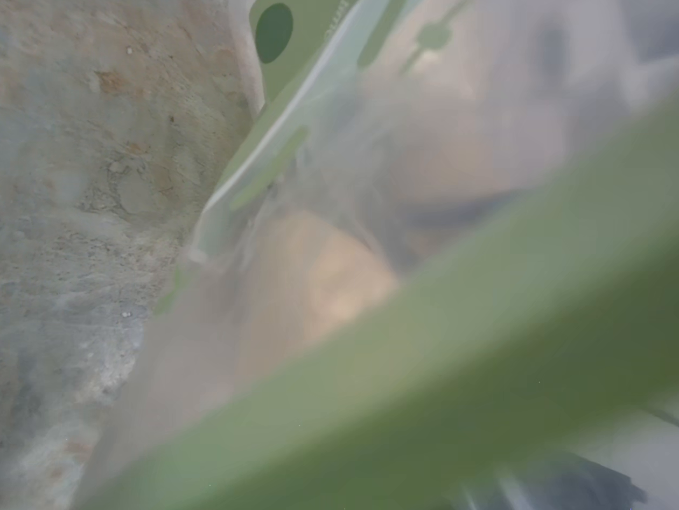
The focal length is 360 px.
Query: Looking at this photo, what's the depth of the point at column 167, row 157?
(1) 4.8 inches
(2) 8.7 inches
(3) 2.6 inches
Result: 1
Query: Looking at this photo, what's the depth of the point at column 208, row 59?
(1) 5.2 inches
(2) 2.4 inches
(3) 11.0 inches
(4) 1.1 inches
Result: 1
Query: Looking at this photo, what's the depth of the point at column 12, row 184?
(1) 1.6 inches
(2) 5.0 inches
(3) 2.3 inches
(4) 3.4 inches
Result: 4
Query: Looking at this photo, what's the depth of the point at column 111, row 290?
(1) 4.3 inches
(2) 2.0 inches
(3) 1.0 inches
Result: 1
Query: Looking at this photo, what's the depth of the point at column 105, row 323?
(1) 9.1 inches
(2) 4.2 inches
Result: 2
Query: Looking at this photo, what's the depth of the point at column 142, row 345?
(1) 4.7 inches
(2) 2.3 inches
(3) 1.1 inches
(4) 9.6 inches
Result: 1
